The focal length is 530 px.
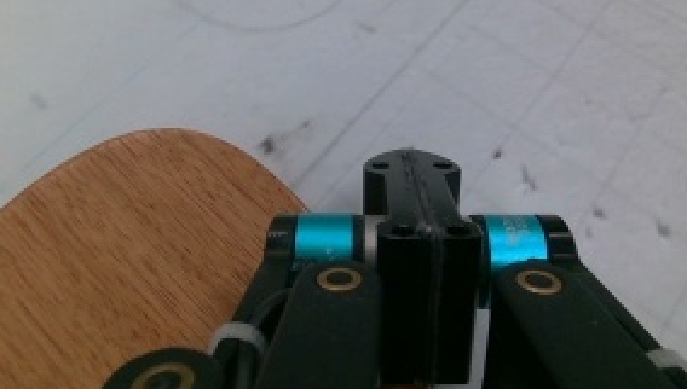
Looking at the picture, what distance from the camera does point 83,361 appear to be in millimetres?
98

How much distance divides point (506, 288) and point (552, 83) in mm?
80

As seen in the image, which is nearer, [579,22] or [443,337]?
[443,337]

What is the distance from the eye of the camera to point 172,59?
0.13 metres

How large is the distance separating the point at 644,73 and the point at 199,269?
0.381 ft

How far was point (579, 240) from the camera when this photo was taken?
0.365 feet

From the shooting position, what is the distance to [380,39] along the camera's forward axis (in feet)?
0.44

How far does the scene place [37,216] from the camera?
0.361 ft

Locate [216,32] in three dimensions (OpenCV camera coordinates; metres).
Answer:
(-0.033, -0.042, 0.134)

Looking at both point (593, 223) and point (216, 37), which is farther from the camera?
point (216, 37)

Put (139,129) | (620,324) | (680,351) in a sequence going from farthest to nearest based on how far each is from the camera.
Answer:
1. (139,129)
2. (680,351)
3. (620,324)

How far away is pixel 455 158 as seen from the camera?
0.12 meters

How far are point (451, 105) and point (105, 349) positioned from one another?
0.09 m

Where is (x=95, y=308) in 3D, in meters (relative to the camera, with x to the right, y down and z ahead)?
(-0.048, 0.022, 0.103)

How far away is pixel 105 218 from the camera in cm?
11.0

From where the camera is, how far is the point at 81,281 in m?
0.10

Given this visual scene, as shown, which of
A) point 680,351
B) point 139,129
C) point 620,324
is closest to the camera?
point 620,324

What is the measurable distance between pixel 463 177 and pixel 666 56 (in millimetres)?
66

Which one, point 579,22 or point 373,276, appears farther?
point 579,22

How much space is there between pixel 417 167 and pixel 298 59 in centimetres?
5.5

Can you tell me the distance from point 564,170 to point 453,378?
0.204ft

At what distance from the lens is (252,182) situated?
0.11m

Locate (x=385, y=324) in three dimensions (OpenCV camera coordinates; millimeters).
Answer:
(6, 18, 75)
